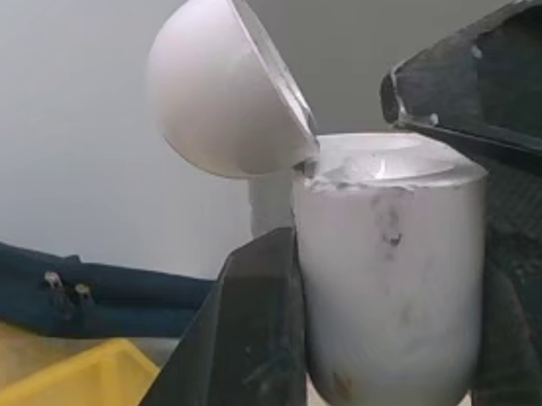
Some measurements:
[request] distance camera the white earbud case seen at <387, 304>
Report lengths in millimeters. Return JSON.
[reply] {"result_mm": 77}
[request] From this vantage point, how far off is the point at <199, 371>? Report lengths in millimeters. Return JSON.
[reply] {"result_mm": 69}
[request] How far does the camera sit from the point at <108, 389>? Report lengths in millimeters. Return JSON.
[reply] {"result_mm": 512}
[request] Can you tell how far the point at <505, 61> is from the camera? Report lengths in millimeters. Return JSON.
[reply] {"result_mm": 80}
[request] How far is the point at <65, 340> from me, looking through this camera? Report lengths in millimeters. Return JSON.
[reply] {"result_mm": 605}
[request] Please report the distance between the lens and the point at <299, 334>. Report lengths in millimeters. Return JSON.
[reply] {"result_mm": 74}
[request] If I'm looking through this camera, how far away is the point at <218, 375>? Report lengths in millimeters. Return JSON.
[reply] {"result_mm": 68}
